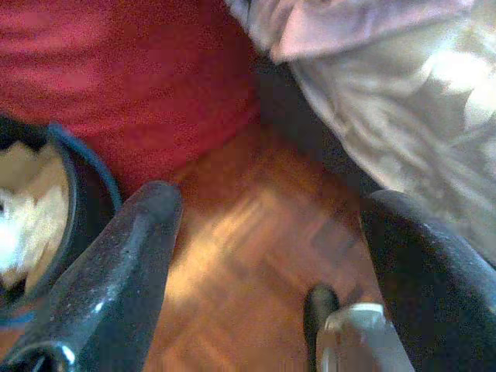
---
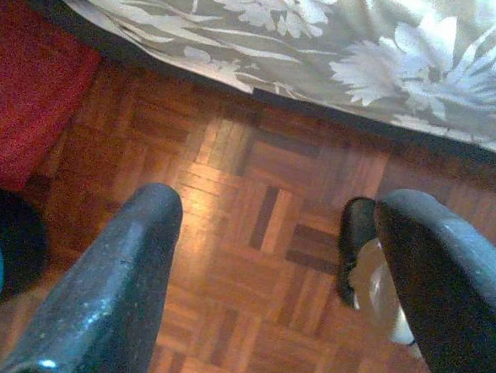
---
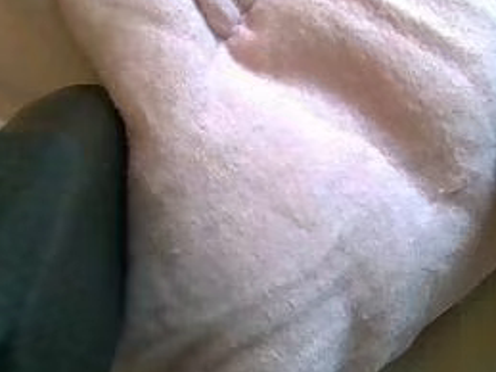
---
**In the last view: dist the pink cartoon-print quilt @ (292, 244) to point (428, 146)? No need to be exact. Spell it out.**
two centimetres

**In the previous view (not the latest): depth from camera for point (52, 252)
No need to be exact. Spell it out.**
seventy-one centimetres

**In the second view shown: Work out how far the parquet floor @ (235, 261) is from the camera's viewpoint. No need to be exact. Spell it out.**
sixty-seven centimetres

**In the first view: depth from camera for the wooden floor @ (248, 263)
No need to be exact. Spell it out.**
sixty-six centimetres

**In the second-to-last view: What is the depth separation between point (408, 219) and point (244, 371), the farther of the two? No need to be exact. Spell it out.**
sixty centimetres

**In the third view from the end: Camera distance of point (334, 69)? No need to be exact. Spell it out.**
thirty-six centimetres

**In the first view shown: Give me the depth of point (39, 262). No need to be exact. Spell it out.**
fifty-four centimetres

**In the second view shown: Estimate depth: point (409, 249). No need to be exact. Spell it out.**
eight centimetres

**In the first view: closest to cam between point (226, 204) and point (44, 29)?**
point (44, 29)

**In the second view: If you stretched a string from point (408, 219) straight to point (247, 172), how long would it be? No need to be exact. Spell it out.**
fifty-eight centimetres

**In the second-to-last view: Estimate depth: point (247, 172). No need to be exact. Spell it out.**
sixty-six centimetres

